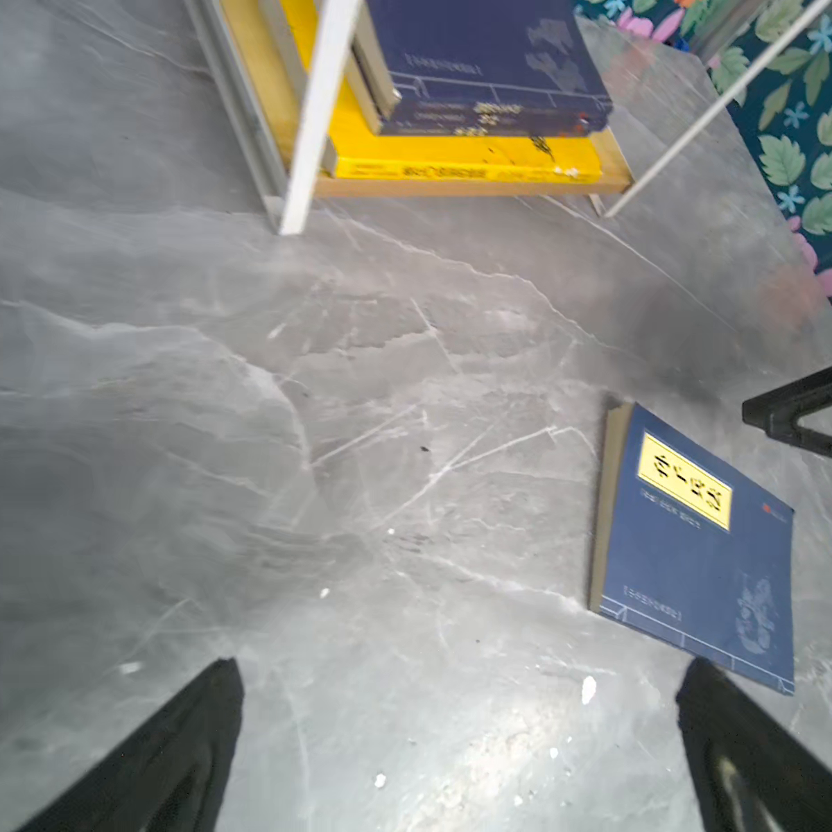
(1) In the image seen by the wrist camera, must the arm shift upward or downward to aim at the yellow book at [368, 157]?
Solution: Up
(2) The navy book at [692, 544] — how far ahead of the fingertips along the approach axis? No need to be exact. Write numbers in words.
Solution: Eighteen centimetres
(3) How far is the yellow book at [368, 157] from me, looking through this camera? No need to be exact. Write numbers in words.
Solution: Twenty-three centimetres
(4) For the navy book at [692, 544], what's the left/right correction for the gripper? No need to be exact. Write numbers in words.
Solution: Right by sixteen centimetres
